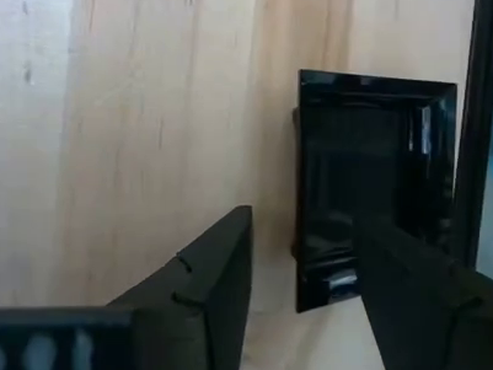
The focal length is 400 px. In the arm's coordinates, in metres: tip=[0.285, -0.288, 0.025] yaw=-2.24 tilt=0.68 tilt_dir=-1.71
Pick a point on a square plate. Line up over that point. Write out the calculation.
Square plate: at (374, 185)
Spot straight below the gripper: (303, 226)
Error right in the picture ≈ 0.021 m
Error up in the picture ≈ 0.010 m
Picture right, in the arm's axes = (cos(yaw), sin(yaw)) = (cos(-2.24), sin(-2.24)) = (-0.620, -0.784)
Picture up, in the arm's axes = (-sin(yaw), cos(yaw)) = (0.784, -0.620)
Move = error right × picture right + error up × picture up = 0.021 × (-0.620, -0.784) + 0.010 × (0.784, -0.620) = (-0.005, -0.023) m
Target = tip + move = (0.285, -0.288) + (-0.005, -0.023) = (0.280, -0.311) m
Length of the move = √((-0.005)² + (-0.023)²) = 0.024 m
Already lined up (within 0.02 m)? 0.024 ≥ 0.02, so no
